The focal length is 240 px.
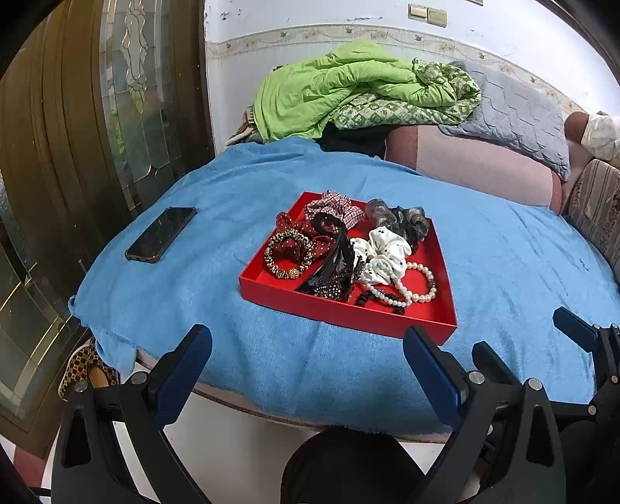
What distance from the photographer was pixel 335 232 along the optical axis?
34.9cm

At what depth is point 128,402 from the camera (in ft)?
0.160

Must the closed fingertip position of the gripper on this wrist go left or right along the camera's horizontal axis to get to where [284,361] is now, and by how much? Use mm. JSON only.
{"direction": "left", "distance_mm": 23}

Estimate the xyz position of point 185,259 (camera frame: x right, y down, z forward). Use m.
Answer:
(-0.183, 0.001, 0.319)

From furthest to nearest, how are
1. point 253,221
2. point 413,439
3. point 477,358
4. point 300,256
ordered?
1. point 253,221
2. point 300,256
3. point 413,439
4. point 477,358

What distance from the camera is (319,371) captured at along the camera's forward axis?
0.211 meters

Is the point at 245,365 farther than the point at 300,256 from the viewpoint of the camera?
No

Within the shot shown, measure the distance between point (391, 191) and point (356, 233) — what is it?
0.234 metres

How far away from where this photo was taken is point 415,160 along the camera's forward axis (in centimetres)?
68.5

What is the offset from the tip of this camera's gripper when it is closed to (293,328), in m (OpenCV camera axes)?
(-0.015, 0.039, 0.112)

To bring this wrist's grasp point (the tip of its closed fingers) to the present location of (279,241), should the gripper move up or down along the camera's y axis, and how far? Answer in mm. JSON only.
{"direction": "up", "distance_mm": 55}

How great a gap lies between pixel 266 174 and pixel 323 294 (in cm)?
41.9

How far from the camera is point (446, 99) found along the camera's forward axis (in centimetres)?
54.7

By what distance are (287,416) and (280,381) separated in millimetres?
36

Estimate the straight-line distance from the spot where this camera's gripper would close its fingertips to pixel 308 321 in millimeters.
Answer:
122

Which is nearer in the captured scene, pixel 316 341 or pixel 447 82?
pixel 316 341

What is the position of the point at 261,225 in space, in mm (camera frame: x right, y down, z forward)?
(-79, -56, 388)

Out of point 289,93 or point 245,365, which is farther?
point 289,93

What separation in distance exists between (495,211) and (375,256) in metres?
0.505

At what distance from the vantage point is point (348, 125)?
71.0 cm

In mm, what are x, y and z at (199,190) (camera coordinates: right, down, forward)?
(-249, -156, 489)

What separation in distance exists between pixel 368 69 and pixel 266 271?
0.759 metres

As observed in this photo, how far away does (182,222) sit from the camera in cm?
38.6

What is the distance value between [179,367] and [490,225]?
0.620 meters

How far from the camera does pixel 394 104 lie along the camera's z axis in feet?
2.088

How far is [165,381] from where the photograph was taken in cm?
6.4

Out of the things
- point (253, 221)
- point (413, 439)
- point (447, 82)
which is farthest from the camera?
point (447, 82)
